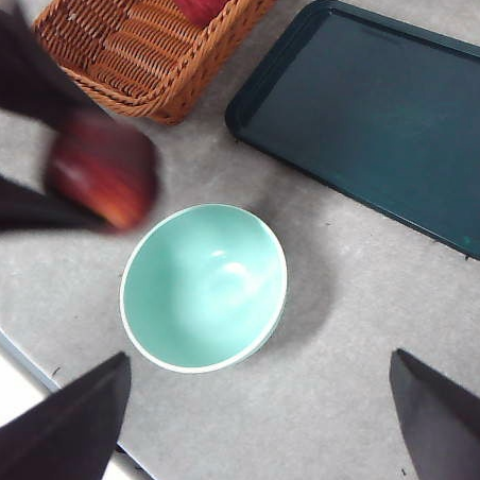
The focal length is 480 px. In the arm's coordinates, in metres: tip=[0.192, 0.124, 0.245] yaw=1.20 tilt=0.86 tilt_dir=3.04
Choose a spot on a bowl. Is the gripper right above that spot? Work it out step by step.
Bowl: at (203, 290)
Where the gripper would land: (357, 439)
Error right in the image ≈ -0.112 m
Error up in the image ≈ 0.111 m
Image right, in the arm's axes = (cos(yaw), sin(yaw)) = (cos(1.20), sin(1.20)) = (0.362, 0.932)
Image up, in the arm's axes = (-sin(yaw), cos(yaw)) = (-0.932, 0.362)
Move = error right × image right + error up × image up = -0.112 × (0.362, 0.932) + 0.111 × (-0.932, 0.362) = (-0.144, -0.064) m
Target = tip + move = (0.192, 0.124) + (-0.144, -0.064) = (0.048, 0.060) m
Distance to move = √((-0.144)² + (-0.064)²) = 0.158 m
Lined up (within 0.02 m)? 0.158 ≥ 0.02, so no
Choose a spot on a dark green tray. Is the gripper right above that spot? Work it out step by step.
Dark green tray: at (456, 136)
Where the gripper would land: (357, 439)
Error right in the image ≈ 0.094 m
Error up in the image ≈ 0.219 m
Image right, in the arm's axes = (cos(yaw), sin(yaw)) = (cos(1.20), sin(1.20)) = (0.362, 0.932)
Image up, in the arm's axes = (-sin(yaw), cos(yaw)) = (-0.932, 0.362)
Move = error right × image right + error up × image up = 0.094 × (0.362, 0.932) + 0.219 × (-0.932, 0.362) = (-0.170, 0.167) m
Target = tip + move = (0.192, 0.124) + (-0.170, 0.167) = (0.022, 0.291) m
Distance to move = √((-0.170)² + 0.167²) = 0.238 m
Lined up (within 0.02 m)? 0.238 ≥ 0.02, so no
